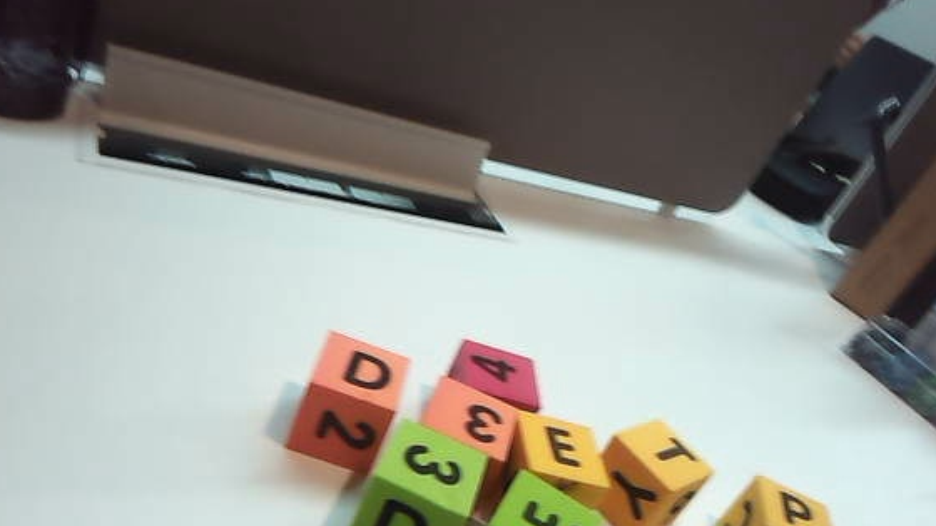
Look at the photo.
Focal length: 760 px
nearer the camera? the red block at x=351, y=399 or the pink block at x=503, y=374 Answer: Looks like the red block.
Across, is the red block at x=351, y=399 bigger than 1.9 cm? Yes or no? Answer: yes
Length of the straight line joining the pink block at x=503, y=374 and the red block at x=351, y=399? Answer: It's about 11.0 cm.
